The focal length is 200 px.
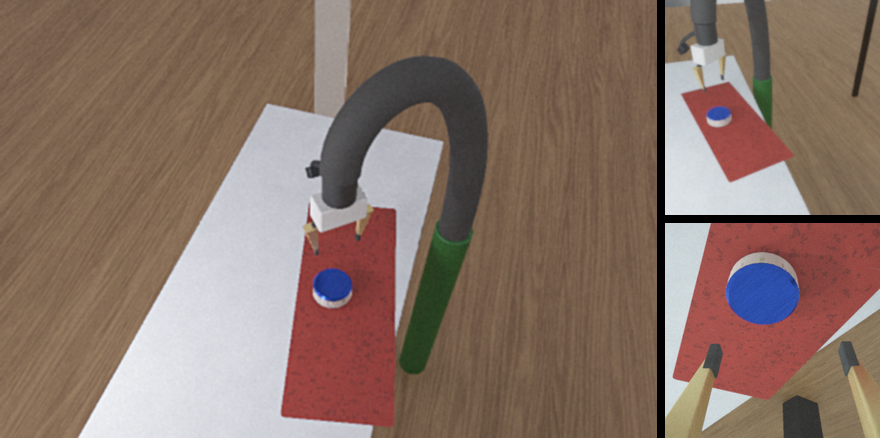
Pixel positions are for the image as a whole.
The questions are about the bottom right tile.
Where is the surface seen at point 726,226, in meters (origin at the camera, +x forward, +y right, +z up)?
(0.208, -0.047, 0.108)

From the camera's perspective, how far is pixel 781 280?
0.212m

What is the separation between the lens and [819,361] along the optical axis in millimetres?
1517

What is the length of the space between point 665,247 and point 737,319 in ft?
0.409

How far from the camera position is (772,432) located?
8.444 feet

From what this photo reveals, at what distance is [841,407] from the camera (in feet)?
6.821

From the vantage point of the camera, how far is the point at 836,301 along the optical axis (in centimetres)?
27.3

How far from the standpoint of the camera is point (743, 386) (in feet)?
1.413

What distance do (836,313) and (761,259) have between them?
14.1cm

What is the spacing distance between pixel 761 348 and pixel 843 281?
6.68 inches

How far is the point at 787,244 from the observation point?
22.0 cm

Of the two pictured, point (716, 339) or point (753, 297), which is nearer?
point (753, 297)

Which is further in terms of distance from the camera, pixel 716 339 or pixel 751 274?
pixel 716 339

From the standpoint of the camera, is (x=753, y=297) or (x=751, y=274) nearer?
(x=751, y=274)

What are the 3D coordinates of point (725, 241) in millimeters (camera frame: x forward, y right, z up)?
(219, -51, 97)

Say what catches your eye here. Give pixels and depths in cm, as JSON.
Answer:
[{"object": "can", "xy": [763, 288], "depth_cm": 21.9}]

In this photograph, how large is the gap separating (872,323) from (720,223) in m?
1.244

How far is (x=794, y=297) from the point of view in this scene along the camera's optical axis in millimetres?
227
